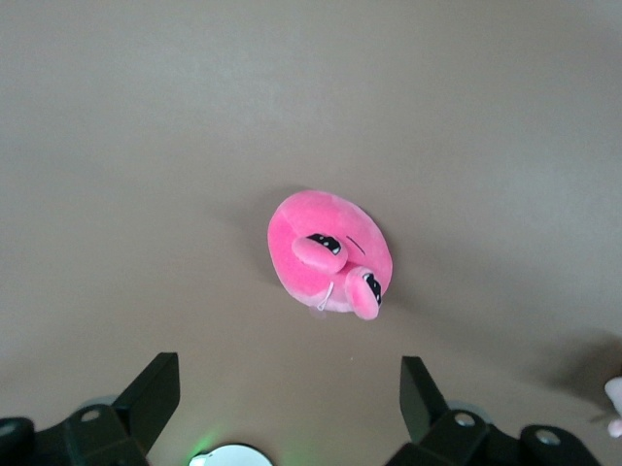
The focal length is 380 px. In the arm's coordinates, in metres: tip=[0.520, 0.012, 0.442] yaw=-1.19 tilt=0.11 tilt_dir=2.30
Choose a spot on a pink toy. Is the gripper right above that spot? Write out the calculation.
Pink toy: pixel (328, 251)
Going straight down, the gripper lands at: (327, 266)
Offset right in the image ≈ 0.001 m
Offset up in the image ≈ 0.015 m
Image right, in the arm's axes = (cos(yaw), sin(yaw)) = (cos(-1.19), sin(-1.19)) = (0.372, -0.928)
Image up, in the arm's axes = (-sin(yaw), cos(yaw)) = (0.928, 0.372)
Move = offset right × image right + offset up × image up = 0.001 × (0.372, -0.928) + 0.015 × (0.928, 0.372) = (0.014, 0.005) m
New position = tip + move = (0.520, 0.012) + (0.014, 0.005) = (0.534, 0.017) m
Distance to move = √(0.014² + 0.005²) = 0.015 m
Lined up (within 0.02 m)? 0.015 < 0.02, so yes
